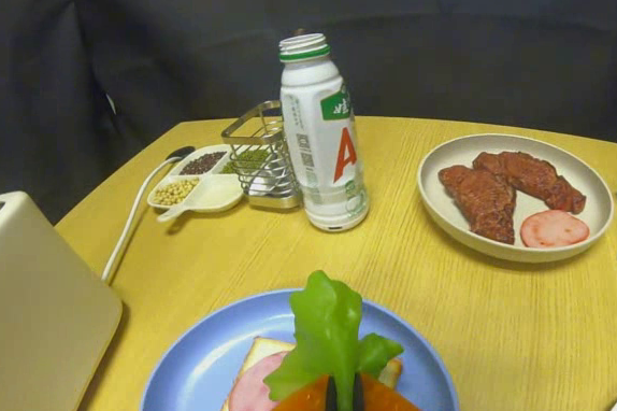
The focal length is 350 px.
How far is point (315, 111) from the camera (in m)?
0.254
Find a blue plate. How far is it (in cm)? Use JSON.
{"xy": [182, 379], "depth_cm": 21.3}
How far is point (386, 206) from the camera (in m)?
0.374
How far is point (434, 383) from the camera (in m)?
0.194
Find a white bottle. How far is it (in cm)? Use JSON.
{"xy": [321, 137], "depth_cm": 27.1}
